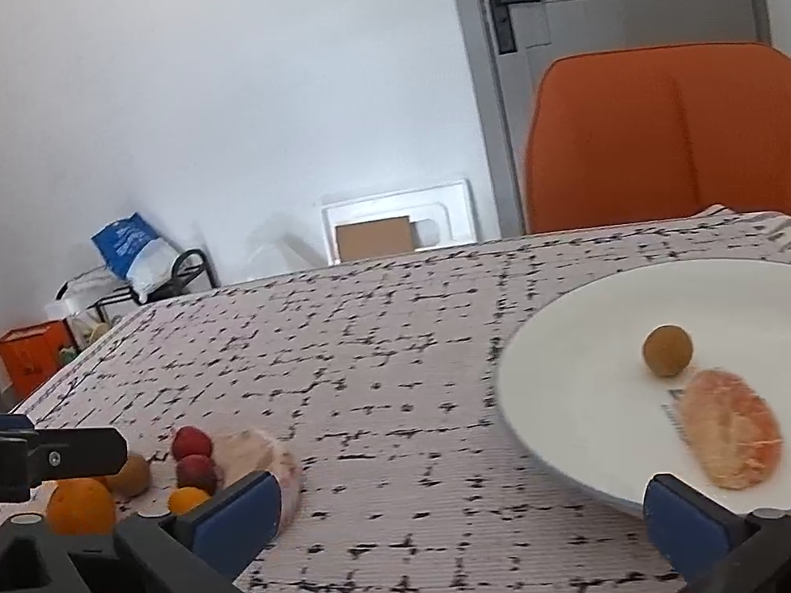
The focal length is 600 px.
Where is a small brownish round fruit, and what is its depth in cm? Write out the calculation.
Position in the image: (669, 350)
Endpoints: (649, 369), (686, 332)
Size in pixels = √((686 - 649)² + (369 - 332)²) = 52 px
True size ≈ 2.7 cm
Distance = focal length × true size / size in pixels = 600 × 2.7 / 52 = 31.2 cm
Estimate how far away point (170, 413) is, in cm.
36.1
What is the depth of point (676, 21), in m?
1.428
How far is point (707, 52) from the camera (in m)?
0.721
